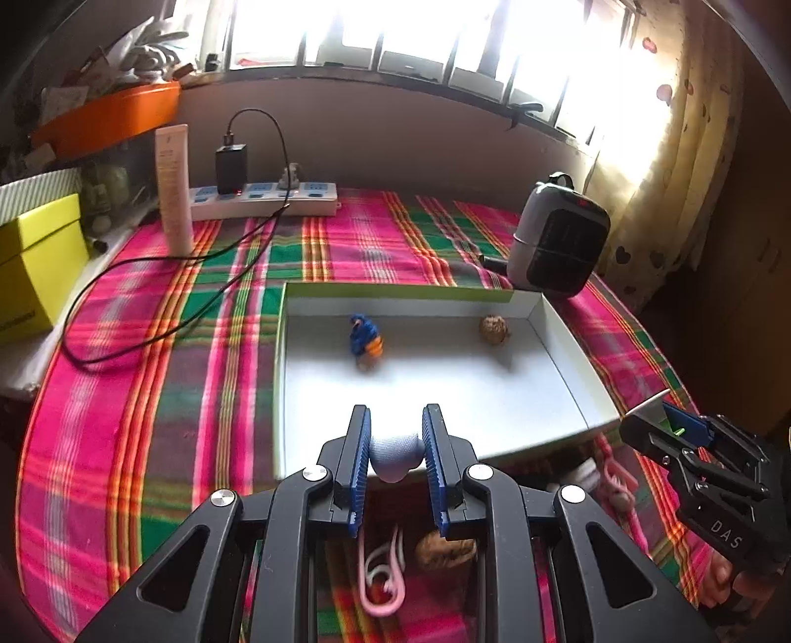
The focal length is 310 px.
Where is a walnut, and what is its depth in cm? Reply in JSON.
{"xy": [494, 328], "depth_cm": 24.6}
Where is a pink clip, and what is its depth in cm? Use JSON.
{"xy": [380, 579], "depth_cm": 12.1}
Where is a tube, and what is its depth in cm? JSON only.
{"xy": [173, 190], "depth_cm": 21.8}
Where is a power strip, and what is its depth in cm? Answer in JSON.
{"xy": [261, 200], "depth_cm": 34.0}
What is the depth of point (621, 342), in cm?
32.2
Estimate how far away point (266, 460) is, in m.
0.16
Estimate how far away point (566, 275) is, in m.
0.32
